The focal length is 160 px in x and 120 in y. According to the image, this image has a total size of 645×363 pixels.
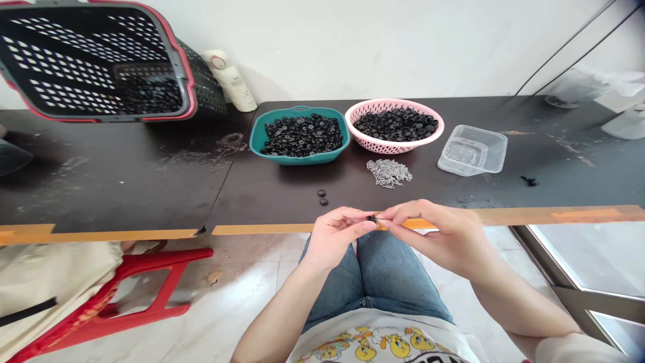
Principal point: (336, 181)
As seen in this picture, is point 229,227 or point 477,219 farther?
point 229,227

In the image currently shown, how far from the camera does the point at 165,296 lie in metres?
0.70

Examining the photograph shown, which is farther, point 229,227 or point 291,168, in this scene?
point 291,168

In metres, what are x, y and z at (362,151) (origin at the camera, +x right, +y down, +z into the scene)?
(0.081, -0.127, 0.502)

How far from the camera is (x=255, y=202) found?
346 millimetres

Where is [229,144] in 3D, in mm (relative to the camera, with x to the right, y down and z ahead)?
(-300, -140, 448)

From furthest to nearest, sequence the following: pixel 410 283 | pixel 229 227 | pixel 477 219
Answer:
pixel 410 283
pixel 229 227
pixel 477 219

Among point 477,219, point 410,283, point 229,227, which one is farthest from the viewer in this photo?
point 410,283

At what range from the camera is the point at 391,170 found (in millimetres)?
383

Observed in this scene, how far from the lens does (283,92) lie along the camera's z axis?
54.8 cm

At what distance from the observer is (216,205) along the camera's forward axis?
0.34 meters

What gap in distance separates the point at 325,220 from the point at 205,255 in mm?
1179

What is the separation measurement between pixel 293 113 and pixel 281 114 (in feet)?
0.10

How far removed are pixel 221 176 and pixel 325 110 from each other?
0.34 metres

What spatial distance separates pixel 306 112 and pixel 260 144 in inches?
6.47

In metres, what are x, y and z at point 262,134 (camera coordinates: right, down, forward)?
(-0.178, -0.151, 0.384)

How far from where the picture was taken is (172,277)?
749mm

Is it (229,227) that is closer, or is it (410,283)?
(229,227)

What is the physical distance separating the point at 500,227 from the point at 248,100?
68.57 inches

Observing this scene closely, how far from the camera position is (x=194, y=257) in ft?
2.92

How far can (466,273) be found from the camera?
146 millimetres

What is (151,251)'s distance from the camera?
0.81m

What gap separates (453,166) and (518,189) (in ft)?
0.50
